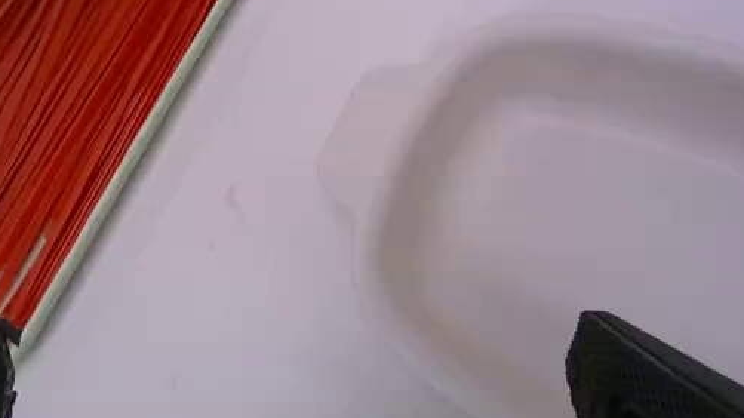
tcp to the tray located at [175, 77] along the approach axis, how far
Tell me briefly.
Roughly 203 millimeters ahead of the tips.

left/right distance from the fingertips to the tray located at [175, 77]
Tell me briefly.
59 millimeters left, roughly.

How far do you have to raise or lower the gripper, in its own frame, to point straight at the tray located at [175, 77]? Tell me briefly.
Move the gripper 28 millimeters down.

